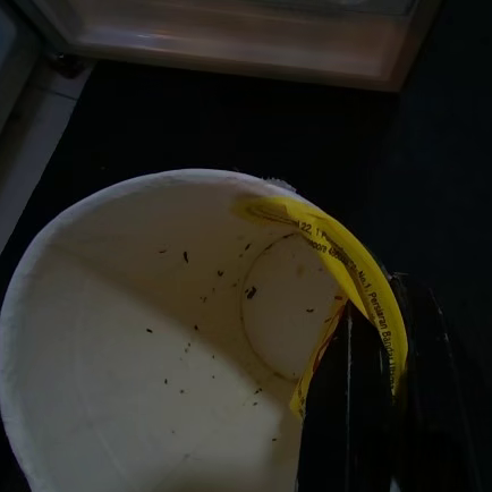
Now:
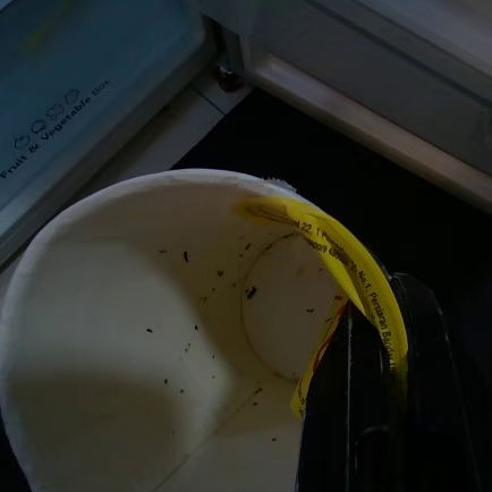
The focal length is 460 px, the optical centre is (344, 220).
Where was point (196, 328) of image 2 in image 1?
moved
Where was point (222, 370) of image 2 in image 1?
moved
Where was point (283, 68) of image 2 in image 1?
[103, 28]
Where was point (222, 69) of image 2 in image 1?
[53, 56]
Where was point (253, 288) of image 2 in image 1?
moved
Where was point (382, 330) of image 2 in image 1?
on the gripper
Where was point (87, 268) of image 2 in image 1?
on the gripper
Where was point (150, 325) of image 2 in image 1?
moved
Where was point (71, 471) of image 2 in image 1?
on the gripper
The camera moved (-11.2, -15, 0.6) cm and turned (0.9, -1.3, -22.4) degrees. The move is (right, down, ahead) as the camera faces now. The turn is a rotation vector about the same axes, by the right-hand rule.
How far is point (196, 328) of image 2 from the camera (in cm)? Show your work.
In image 1: it moved, so can't triangulate
Depth by eye: about 13.9 cm
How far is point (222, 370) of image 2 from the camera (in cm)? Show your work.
In image 1: it moved, so can't triangulate
Depth by eye: about 14.3 cm
